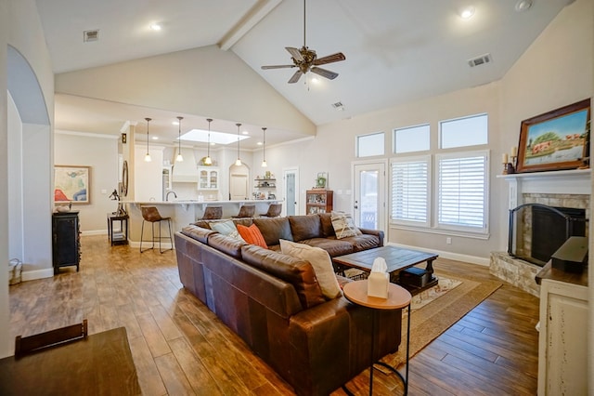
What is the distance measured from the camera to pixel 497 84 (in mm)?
4805

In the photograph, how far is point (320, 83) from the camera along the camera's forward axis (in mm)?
6324

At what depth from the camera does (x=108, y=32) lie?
3.73 metres

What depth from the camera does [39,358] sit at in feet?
3.41

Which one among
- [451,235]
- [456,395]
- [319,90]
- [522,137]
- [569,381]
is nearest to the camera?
[569,381]

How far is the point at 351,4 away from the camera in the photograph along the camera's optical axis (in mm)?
4340

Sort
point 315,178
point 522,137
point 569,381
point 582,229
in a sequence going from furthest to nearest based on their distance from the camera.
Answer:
point 315,178 → point 522,137 → point 582,229 → point 569,381

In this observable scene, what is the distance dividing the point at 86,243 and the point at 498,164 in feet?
29.7

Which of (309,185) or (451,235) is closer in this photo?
(451,235)

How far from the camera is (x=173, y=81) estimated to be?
5570mm

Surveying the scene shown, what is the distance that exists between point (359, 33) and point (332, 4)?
67 centimetres

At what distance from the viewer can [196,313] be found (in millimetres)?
3008

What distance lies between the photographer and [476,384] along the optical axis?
6.45 ft

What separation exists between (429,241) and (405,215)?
2.40ft

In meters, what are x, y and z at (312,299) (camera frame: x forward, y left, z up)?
(1.87, -0.10, -0.68)

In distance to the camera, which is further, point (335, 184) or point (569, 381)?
point (335, 184)

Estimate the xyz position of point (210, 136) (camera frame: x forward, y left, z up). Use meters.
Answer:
(8.86, 2.75, 1.96)

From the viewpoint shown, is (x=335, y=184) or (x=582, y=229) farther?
(x=335, y=184)

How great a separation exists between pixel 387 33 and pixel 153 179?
21.5ft

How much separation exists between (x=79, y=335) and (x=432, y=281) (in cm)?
398

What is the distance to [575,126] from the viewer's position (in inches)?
134

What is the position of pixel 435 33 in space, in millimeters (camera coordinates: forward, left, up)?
(4340, -2157, 2561)

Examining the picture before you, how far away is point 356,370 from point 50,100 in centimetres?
536
